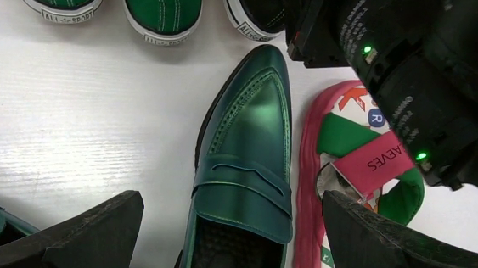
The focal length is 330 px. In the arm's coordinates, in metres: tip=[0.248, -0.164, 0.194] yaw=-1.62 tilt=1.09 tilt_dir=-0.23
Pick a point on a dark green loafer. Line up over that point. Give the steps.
Dark green loafer: pixel (237, 198)
Going straight down, the gripper lands at: (190, 205)
Gap right in the image: about 0.034 m
Gap up in the image: about 0.005 m
Image right, in the arm's axes = (cos(yaw), sin(yaw)) = (cos(-1.62), sin(-1.62)) = (-0.049, -0.999)
Image up, in the arm's axes = (-sin(yaw), cos(yaw)) = (0.999, -0.049)
Move = gap right * image right + gap up * image up = 0.034 * (-0.049, -0.999) + 0.005 * (0.999, -0.049) = (0.003, -0.034) m
Target = tip + move = (0.248, -0.164) + (0.003, -0.034) = (0.251, -0.198) m
Distance to move = sqrt(0.003^2 + (-0.034)^2) = 0.034 m
Lined up before moving (within 0.02 m)? 0.034 >= 0.02, so no
